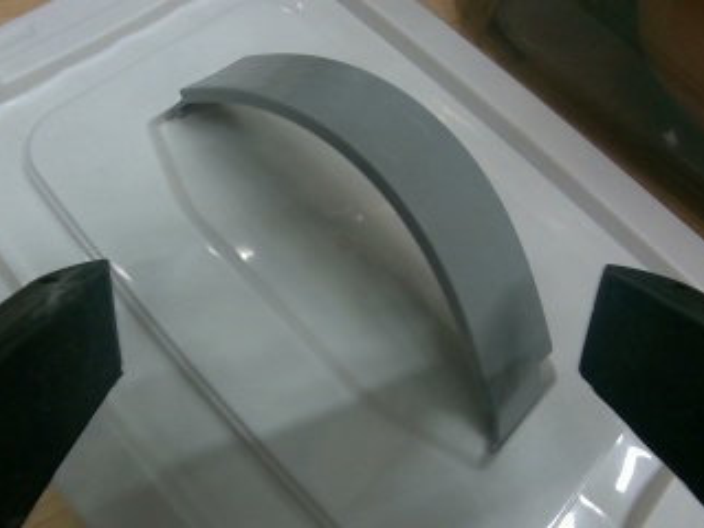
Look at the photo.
Along the camera's viewing axis, pixel (498, 304) is 0.111 metres out.
Along the camera's viewing axis, the curved grey handle @ (412, 207) is 0.099 metres out.
Along the camera's viewing axis, the white box lid @ (302, 331) is 0.129 metres out.
